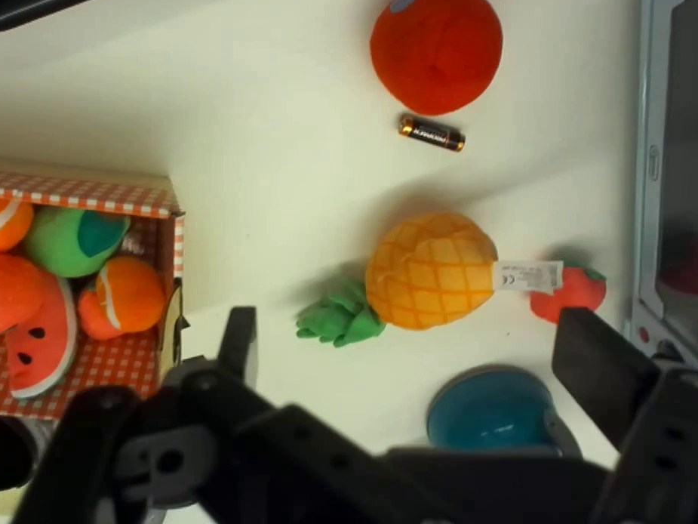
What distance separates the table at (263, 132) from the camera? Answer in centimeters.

About 41.9 centimeters.

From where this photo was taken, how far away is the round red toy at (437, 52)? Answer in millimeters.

I'd estimate 319 millimeters.

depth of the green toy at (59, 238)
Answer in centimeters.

Maybe 37.6 centimeters.

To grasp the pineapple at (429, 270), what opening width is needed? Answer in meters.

I'd estimate 0.092 meters.

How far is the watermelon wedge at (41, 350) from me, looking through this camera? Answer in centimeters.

It's roughly 40.8 centimeters from the lens.

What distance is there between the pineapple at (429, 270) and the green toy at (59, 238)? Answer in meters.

Just about 0.255 meters.

